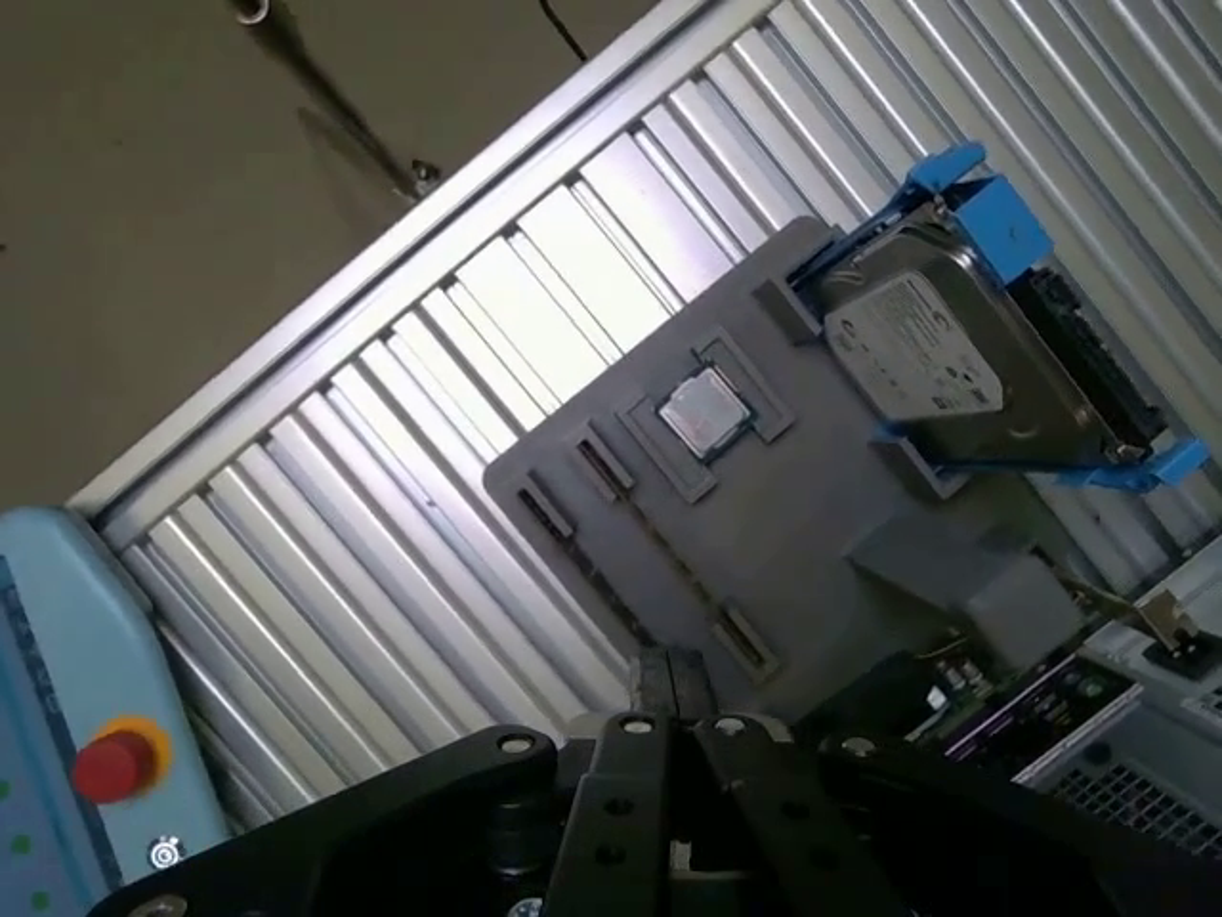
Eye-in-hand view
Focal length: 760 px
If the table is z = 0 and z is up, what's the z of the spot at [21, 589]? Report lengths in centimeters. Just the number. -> 3.2
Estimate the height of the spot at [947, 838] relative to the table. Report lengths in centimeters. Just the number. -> 27.5
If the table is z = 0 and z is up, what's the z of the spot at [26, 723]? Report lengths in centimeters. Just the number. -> 3.1
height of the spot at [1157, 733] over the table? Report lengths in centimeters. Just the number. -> 8.2
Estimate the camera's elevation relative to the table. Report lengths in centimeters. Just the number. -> 37.4
